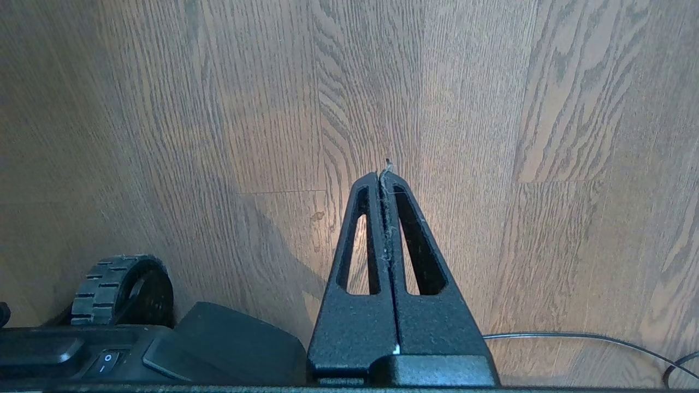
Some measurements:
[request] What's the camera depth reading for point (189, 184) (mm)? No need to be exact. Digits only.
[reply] 487
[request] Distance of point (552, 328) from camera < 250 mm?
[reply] no
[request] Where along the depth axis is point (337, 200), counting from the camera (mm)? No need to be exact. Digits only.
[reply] 489
